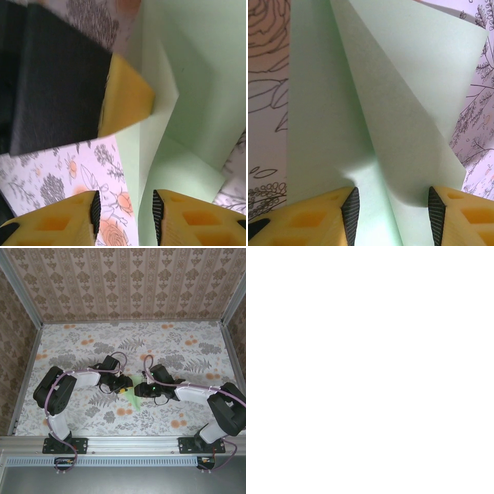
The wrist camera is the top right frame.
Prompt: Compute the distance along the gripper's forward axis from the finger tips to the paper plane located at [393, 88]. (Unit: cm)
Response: 0.7 cm

